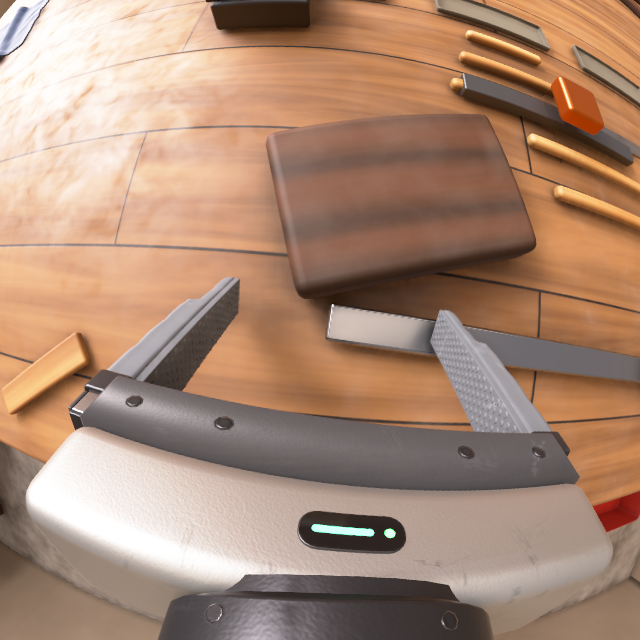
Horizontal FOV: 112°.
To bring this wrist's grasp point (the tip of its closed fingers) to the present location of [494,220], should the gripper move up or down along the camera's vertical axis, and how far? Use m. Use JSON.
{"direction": "up", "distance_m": 0.062}

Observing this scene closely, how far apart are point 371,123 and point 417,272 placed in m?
0.110

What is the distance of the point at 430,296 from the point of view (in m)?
0.228

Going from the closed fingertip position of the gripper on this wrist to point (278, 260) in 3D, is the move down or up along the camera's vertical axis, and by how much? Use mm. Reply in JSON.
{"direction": "up", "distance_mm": 36}

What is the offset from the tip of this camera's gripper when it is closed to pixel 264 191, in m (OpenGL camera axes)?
(-0.053, 0.090, -0.023)

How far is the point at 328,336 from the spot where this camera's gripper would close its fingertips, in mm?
19

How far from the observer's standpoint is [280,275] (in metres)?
0.227

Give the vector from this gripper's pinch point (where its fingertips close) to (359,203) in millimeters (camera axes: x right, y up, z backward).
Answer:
(13, 67, 12)

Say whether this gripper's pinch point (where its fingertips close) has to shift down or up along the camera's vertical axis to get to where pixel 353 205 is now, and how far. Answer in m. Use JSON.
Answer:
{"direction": "up", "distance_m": 0.065}

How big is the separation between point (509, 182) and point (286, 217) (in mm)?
164

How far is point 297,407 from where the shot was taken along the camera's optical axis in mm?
222

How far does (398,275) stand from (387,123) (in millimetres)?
111

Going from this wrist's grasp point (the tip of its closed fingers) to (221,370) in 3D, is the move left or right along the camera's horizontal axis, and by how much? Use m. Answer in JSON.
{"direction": "left", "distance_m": 0.081}

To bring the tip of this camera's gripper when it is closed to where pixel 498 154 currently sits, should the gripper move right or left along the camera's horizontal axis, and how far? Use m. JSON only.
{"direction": "right", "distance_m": 0.123}

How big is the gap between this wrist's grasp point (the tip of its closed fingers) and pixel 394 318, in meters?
0.039

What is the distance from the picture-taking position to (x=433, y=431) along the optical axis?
77 mm

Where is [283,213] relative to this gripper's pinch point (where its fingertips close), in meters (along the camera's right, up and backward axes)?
(-0.035, 0.061, 0.011)

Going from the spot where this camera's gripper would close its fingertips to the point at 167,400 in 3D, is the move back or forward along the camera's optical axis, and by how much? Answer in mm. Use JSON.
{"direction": "back", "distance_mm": 134}

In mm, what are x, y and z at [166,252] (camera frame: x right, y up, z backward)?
(-116, 51, -227)

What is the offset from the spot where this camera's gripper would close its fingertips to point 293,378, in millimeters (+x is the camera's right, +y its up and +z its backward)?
(-30, -46, -15)
